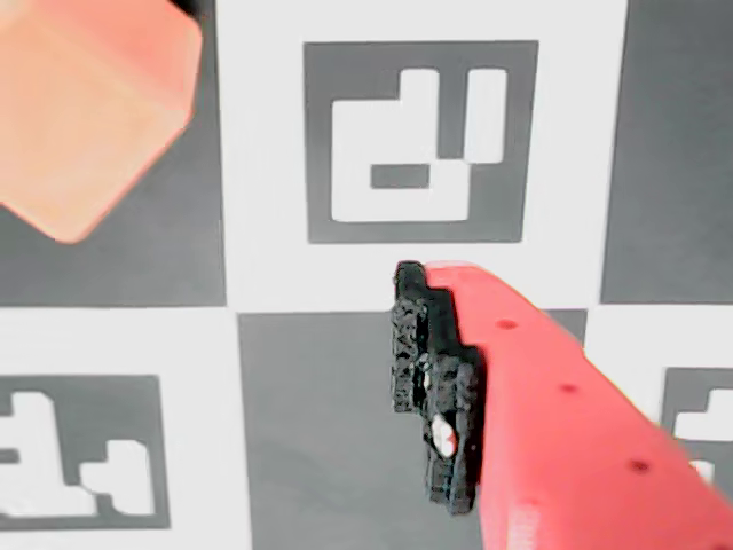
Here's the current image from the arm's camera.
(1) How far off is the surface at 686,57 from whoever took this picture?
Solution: Around 116mm
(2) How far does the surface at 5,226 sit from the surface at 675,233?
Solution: Around 115mm
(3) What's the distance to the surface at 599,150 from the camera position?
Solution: Around 122mm
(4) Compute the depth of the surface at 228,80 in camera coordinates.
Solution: Around 115mm
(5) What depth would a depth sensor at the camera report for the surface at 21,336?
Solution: Around 132mm
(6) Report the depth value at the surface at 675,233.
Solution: Around 129mm
